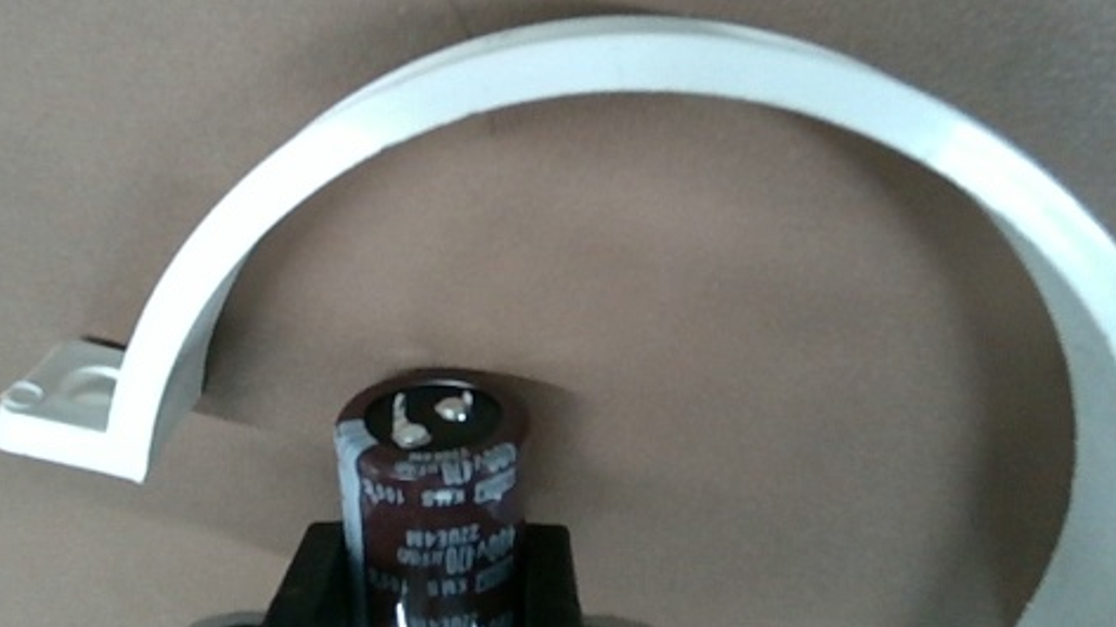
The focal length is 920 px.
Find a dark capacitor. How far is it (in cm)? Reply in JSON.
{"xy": [431, 533], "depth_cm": 13.4}
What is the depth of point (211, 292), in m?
0.131
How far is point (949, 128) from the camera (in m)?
0.109
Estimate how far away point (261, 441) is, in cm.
16.7
